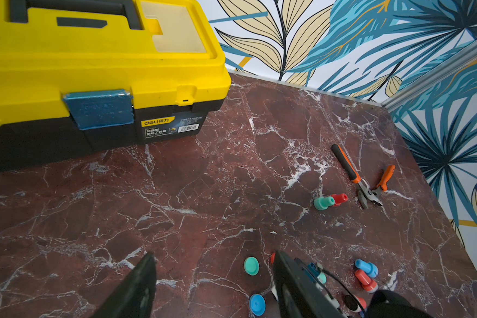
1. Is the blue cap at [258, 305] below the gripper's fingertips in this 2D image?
yes
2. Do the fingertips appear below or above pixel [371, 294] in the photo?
above
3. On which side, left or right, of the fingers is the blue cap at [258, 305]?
right
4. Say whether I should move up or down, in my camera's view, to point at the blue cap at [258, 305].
down
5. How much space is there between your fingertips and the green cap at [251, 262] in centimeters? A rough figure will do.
27 centimetres
